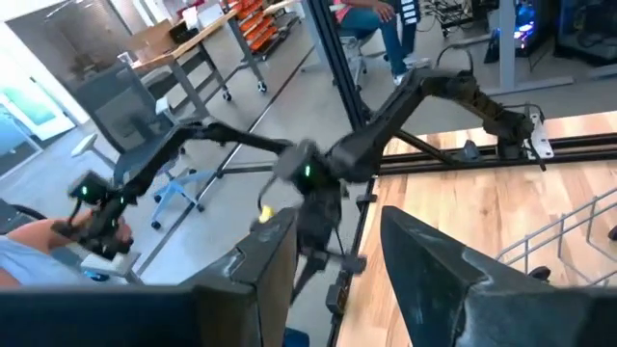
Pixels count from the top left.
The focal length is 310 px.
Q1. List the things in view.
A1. Gripper fingers, robot arms, wooden tabletop, wire rack, office chairs, desks, orange bins, people

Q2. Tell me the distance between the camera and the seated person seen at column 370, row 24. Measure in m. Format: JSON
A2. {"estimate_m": 2.82}

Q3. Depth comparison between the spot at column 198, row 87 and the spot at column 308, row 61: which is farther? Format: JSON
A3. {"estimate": "spot at column 308, row 61"}

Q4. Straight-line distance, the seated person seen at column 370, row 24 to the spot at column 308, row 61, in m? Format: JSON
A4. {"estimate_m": 1.86}

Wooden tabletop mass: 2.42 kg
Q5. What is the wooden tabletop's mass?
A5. 2.42 kg

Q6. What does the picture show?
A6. A tilted view past dark gripper fingers of black robot arms by a wooden tabletop, with desks, office chairs and partly visible people around.

